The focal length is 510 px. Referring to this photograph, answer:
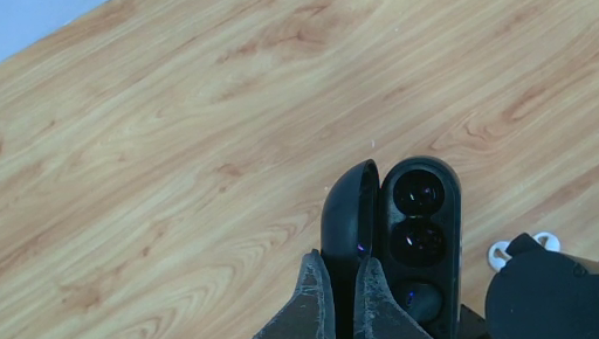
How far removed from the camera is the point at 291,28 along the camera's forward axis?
0.55 meters

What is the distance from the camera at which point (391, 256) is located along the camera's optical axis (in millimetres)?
134

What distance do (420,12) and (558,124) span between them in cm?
18.3

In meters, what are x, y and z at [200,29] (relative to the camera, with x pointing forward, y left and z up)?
(0.563, 0.103, 0.148)

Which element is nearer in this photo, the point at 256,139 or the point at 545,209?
the point at 545,209

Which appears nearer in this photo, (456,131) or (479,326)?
(479,326)

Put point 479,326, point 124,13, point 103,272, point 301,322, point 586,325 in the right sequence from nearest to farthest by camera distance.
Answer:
point 301,322, point 586,325, point 479,326, point 103,272, point 124,13

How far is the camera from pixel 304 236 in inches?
19.33

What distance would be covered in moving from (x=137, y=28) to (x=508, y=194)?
0.42 meters

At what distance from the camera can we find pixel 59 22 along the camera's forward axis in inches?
22.89

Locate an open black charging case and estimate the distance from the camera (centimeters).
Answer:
(419, 228), 13.6 centimeters

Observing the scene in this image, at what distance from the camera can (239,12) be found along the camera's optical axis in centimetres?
56.2

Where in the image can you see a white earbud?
(552,242)

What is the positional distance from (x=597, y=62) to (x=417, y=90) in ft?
0.61

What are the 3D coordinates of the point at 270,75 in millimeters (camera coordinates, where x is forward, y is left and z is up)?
(539, 28, 97)

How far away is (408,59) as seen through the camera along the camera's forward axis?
1.711 feet

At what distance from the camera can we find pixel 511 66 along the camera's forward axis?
0.50 m

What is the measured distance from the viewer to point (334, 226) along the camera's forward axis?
0.434 feet

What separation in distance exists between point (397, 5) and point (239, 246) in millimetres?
299
